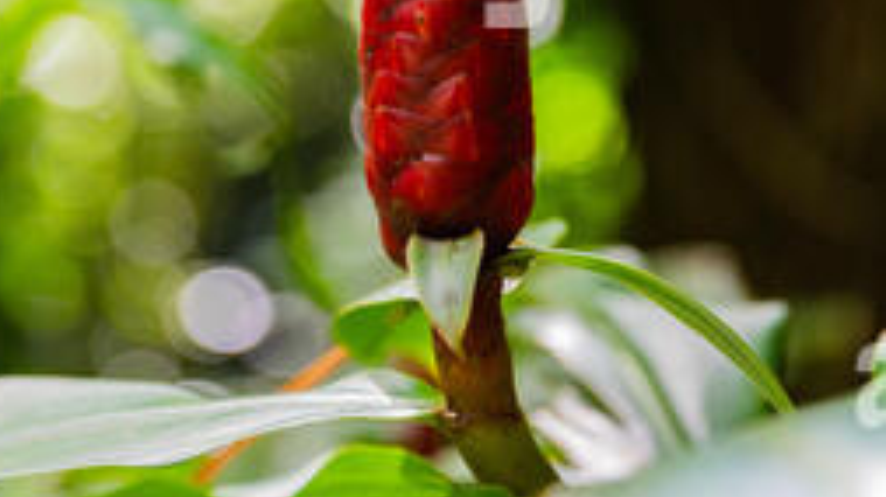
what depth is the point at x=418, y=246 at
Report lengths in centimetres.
46.9 cm
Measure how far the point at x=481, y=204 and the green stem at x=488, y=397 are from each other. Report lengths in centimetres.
3.6 cm
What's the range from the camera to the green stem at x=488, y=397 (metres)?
0.475 m
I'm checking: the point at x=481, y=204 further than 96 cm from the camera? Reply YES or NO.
NO
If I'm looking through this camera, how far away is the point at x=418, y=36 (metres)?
0.468 m
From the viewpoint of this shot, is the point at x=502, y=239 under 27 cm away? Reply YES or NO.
NO
